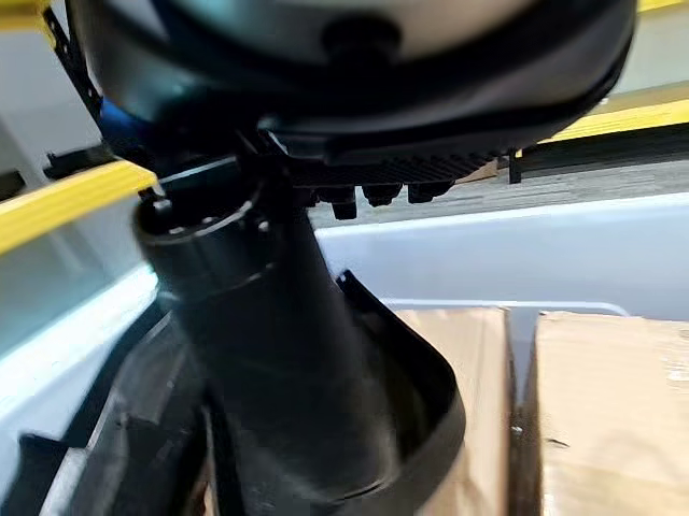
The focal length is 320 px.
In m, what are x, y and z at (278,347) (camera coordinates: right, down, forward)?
(-0.012, 0.015, 0.062)

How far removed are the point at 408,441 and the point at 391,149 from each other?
0.076 metres

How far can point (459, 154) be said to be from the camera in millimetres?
63

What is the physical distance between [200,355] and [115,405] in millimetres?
108

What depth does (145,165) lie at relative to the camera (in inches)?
2.54

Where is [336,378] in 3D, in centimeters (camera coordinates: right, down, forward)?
(-0.1, 2.3, 6.8)

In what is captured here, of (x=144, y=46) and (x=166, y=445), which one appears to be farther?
(x=166, y=445)

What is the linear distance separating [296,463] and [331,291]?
1.67 inches

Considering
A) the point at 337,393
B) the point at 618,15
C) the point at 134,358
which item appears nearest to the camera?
the point at 618,15

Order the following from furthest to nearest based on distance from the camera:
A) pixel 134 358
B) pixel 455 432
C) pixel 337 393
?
pixel 134 358, pixel 455 432, pixel 337 393

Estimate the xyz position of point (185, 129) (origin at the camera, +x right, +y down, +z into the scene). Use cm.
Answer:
(-2.7, -2.4, 5.5)

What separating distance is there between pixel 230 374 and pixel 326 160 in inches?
1.82

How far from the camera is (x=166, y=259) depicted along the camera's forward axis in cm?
5.6

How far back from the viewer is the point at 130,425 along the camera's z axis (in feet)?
0.433

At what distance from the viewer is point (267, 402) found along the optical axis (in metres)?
0.067

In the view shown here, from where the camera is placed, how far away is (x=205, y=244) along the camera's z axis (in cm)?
5.3

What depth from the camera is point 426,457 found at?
9.1 cm

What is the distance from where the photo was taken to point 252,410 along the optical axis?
0.223ft

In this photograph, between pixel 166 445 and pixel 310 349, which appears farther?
pixel 166 445

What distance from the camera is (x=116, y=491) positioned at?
4.61 inches

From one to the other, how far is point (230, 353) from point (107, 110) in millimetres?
51

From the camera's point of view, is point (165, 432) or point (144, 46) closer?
point (144, 46)
